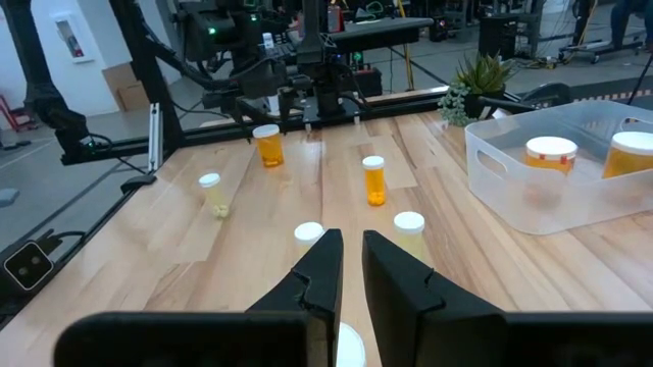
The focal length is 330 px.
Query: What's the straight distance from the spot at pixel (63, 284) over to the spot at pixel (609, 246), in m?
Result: 0.579 m.
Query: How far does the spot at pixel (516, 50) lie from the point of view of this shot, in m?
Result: 3.568 m.
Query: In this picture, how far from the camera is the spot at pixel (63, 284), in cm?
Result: 37.9 cm.
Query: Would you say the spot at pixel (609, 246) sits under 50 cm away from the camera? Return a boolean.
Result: True
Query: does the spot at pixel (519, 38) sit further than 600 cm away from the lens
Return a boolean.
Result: False
